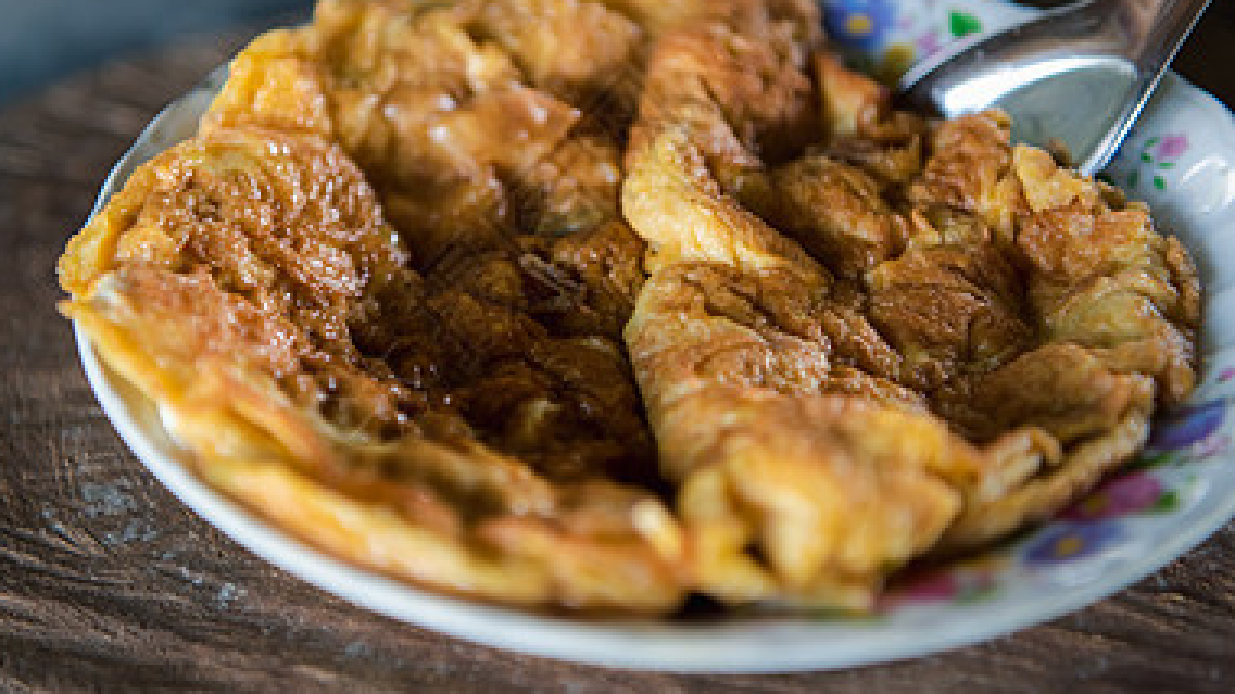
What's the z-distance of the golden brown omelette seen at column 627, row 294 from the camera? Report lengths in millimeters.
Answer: 356 millimetres.
